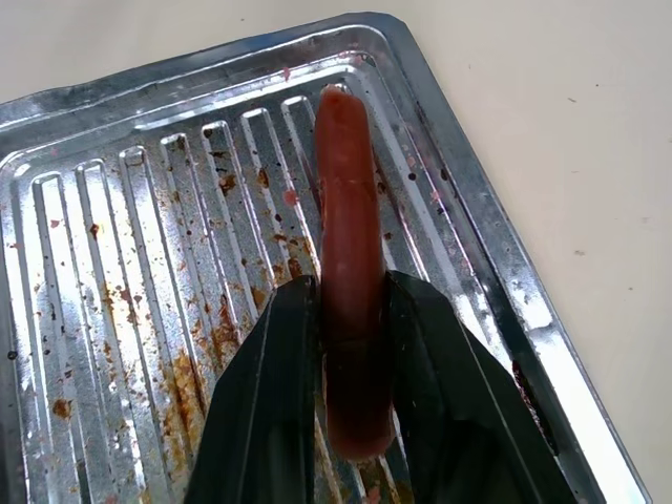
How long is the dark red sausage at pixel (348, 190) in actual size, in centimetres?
9.1 centimetres
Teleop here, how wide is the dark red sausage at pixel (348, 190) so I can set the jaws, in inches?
0.6 inches
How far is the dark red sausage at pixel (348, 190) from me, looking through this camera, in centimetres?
9.9 centimetres
